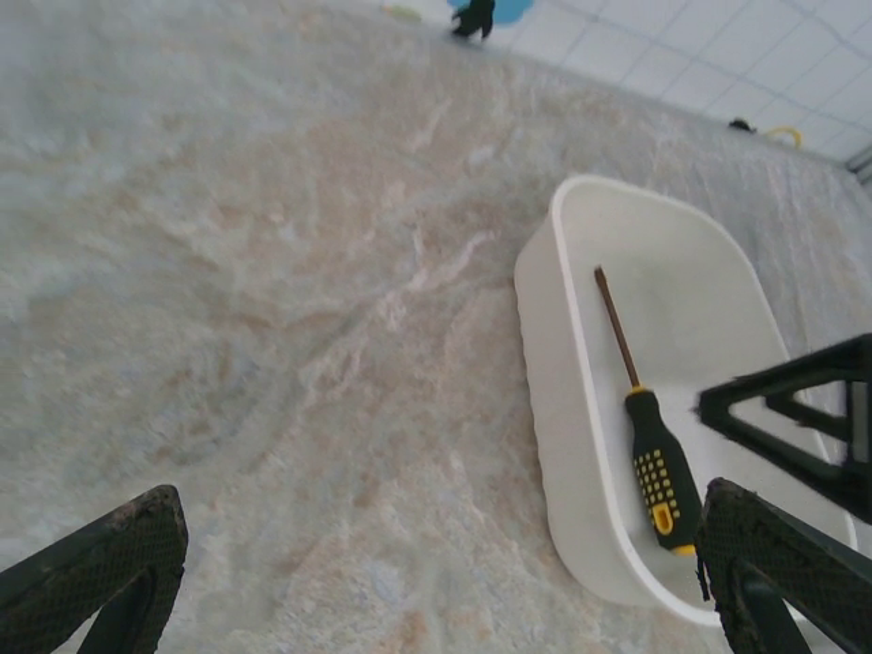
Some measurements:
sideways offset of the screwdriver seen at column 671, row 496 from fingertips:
right by 12.6 cm
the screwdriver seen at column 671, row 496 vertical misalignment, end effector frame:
down by 13.9 cm
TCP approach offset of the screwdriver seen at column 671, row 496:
14.4 cm
